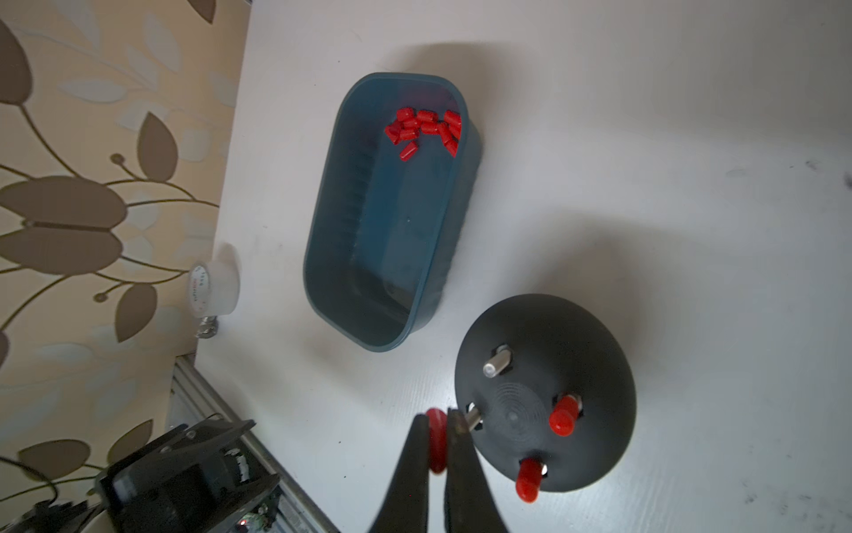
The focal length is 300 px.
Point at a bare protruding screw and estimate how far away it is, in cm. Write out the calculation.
Position in the image: (495, 365)
Edges: (486, 376), (509, 348)
Span in the image = sqrt((509 - 486)^2 + (376 - 348)^2) = 36 px
Physical span: about 2.0 cm
Depth = focal length * physical span / span in the image = 300 * 2.0 / 36 = 16.7 cm
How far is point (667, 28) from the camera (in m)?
0.234
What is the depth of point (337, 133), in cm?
32.6
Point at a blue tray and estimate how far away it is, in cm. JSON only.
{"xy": [388, 213], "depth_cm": 36.9}
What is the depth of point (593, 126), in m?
0.258
